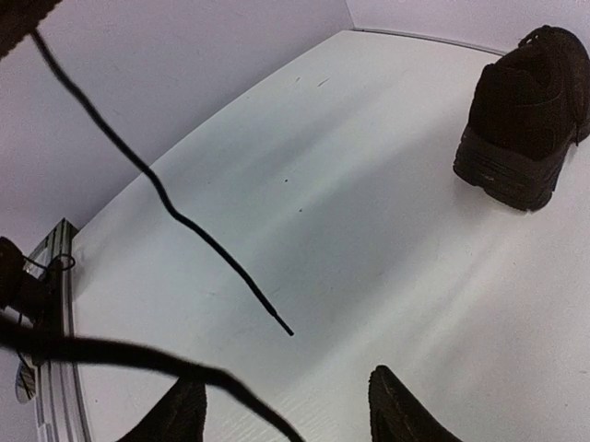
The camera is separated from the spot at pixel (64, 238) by 19.6 inches.
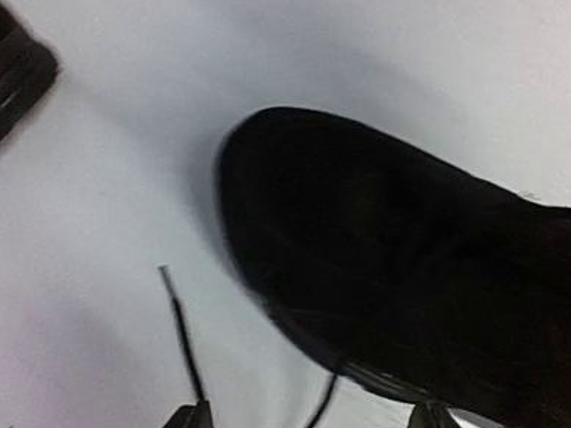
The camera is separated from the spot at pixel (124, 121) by 11.0 inches.
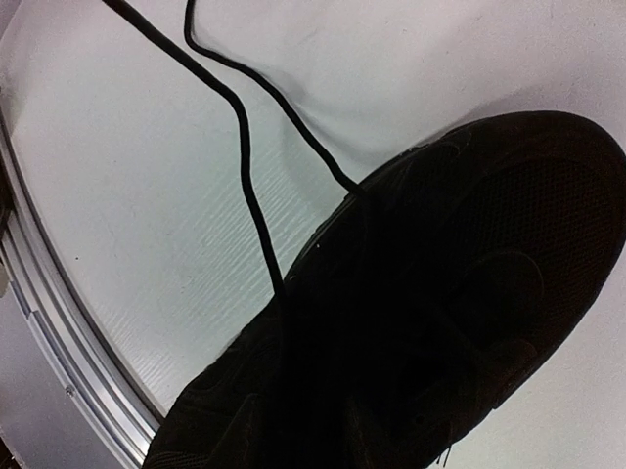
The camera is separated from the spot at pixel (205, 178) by 7.4 inches.
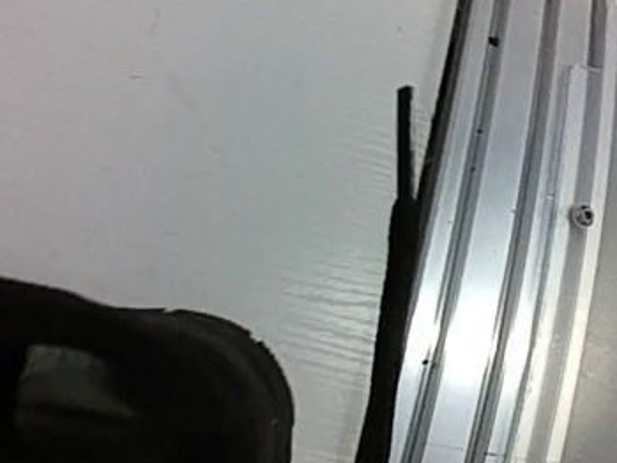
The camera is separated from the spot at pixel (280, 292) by 10.7 inches.
